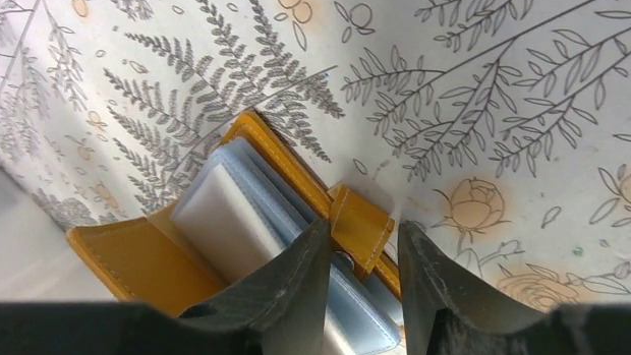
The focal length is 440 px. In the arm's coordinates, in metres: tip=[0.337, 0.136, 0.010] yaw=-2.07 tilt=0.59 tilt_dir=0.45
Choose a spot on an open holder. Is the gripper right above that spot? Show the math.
Open holder: at (139, 258)
Going straight down, the gripper lands at: (364, 230)
Gap right in the picture ≈ -0.076 m
Gap up in the picture ≈ -0.017 m
Picture right, in the arm's axes = (cos(yaw), sin(yaw)) = (cos(-2.07), sin(-2.07)) = (-0.479, -0.878)
Picture up, in the arm's axes = (-sin(yaw), cos(yaw)) = (0.878, -0.479)
Move = gap right × picture right + gap up × picture up = -0.076 × (-0.479, -0.878) + (-0.017) × (0.878, -0.479) = (0.021, 0.075) m
Goal = tip + move = (0.337, 0.136) + (0.021, 0.075) = (0.358, 0.211) m
Distance to move = √(0.021² + 0.075²) = 0.078 m
Lined up (within 0.02 m)? 0.078 ≥ 0.02, so no
